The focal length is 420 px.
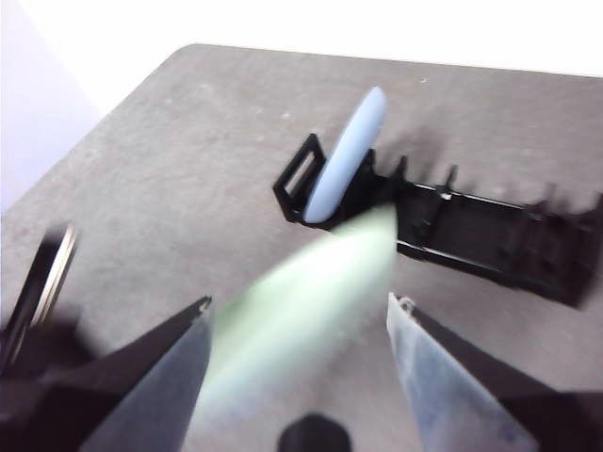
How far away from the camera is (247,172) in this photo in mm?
729

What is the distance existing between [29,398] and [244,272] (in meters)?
0.558

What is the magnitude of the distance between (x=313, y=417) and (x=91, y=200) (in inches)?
22.11

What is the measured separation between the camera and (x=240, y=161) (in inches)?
29.47

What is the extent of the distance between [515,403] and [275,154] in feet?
2.262

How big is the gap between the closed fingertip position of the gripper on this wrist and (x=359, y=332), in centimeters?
40.2

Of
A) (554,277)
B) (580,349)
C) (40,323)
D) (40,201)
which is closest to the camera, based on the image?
(40,323)

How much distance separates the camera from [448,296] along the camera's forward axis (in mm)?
519

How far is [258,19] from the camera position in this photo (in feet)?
2.999

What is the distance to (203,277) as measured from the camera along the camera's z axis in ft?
2.029

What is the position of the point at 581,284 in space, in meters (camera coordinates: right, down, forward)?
(0.288, 0.064, 0.451)

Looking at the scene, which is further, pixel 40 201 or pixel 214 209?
pixel 40 201

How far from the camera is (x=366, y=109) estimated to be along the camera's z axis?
0.481 meters

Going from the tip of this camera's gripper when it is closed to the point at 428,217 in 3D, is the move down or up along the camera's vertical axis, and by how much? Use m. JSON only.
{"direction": "up", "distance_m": 0.035}

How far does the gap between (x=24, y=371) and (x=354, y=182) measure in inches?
17.05

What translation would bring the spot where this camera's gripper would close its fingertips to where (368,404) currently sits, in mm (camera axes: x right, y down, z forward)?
(65, 171, 333)

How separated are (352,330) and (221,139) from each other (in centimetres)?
45.5

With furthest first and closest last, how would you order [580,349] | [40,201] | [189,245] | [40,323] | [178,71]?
[178,71], [40,201], [189,245], [580,349], [40,323]

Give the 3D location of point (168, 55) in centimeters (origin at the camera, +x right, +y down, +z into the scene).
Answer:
(-34.2, -41.2, 103.5)

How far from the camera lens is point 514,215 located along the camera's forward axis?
21.51 inches

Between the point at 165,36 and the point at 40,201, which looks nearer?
the point at 40,201

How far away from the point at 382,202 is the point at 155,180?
1.371 ft

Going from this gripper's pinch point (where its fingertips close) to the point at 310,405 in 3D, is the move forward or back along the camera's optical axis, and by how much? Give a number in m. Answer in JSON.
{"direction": "forward", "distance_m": 0.345}

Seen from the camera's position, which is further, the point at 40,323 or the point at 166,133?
the point at 166,133

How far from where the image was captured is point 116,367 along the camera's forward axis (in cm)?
8.5

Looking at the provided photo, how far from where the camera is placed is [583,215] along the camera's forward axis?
503 millimetres

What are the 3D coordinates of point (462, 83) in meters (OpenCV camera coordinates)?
(0.265, -0.245, 0.738)
